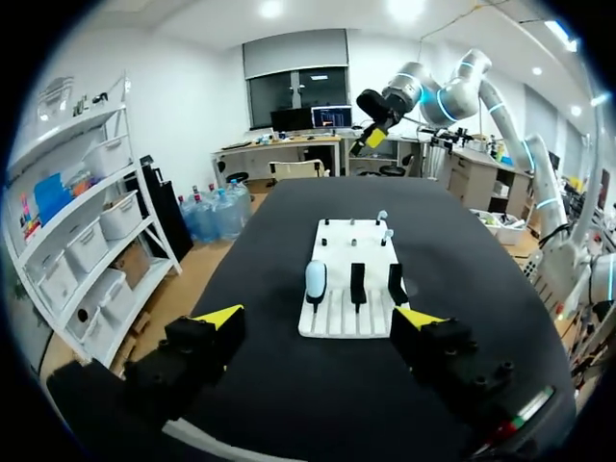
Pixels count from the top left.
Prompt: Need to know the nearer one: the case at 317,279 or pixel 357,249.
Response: The case at 317,279.

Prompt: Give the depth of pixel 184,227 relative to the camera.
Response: Around 5.3 feet.

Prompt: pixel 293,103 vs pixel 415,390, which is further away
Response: Pixel 293,103.

